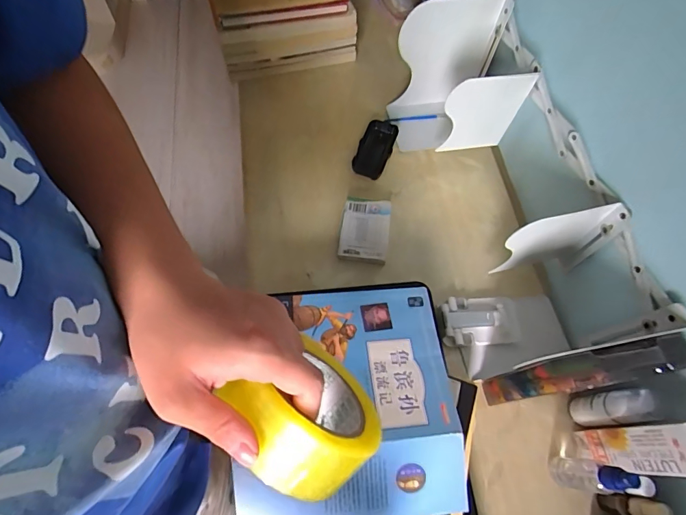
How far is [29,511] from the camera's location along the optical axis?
181mm

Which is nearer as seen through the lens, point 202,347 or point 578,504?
point 202,347

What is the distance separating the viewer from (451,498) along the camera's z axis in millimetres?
394

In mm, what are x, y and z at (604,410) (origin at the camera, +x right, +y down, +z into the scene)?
(297, 173, 455)

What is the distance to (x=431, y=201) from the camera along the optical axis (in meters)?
0.65

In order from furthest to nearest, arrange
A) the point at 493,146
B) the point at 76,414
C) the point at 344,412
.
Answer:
the point at 493,146 > the point at 344,412 > the point at 76,414

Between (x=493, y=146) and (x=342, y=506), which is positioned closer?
(x=342, y=506)

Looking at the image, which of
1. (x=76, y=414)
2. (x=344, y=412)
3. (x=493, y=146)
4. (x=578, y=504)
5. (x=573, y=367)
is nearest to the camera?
(x=76, y=414)

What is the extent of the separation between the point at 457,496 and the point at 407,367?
5.09 inches

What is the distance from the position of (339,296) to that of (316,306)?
0.098 feet

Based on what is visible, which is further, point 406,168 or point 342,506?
point 406,168

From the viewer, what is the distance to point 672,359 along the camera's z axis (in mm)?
366

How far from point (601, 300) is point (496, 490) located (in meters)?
0.27

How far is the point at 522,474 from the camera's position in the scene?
496 mm

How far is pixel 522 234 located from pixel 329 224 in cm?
27.9

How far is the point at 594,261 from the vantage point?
1.651 ft

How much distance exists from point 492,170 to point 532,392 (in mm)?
382

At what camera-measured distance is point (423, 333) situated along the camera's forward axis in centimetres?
45.8

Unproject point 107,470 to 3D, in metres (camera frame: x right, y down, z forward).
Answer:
(-0.127, 0.115, 0.217)

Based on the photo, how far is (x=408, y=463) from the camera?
0.39 metres

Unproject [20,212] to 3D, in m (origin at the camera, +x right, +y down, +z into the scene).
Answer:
(-0.148, -0.021, 0.185)

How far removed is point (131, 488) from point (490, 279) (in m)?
0.49

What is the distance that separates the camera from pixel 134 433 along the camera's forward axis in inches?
9.52
